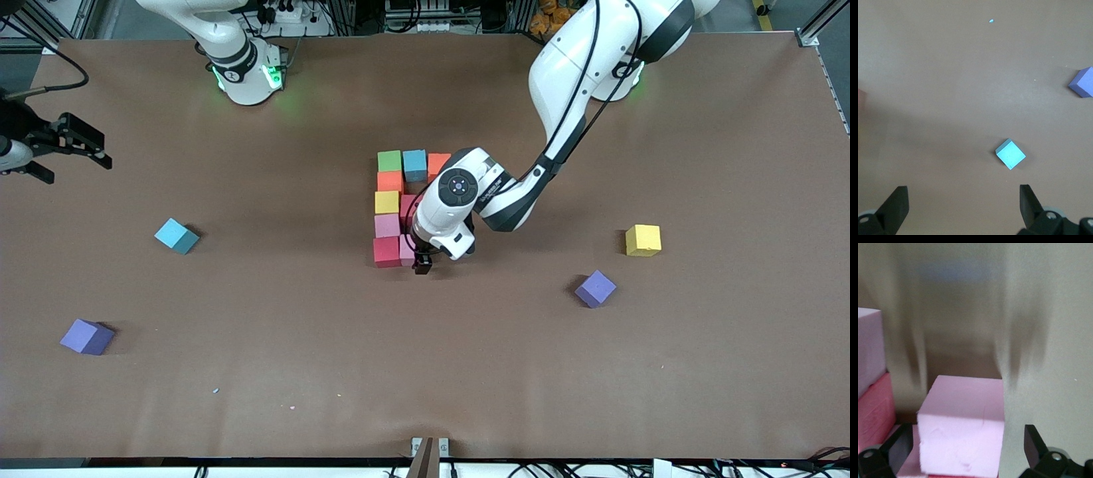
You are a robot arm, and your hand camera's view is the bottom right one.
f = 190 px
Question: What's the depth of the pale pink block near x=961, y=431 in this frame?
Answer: Roughly 0.131 m

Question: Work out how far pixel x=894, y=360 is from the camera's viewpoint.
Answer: Roughly 0.180 m

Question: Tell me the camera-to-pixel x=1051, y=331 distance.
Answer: Roughly 0.161 m

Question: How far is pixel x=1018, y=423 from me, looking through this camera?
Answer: Roughly 0.200 m

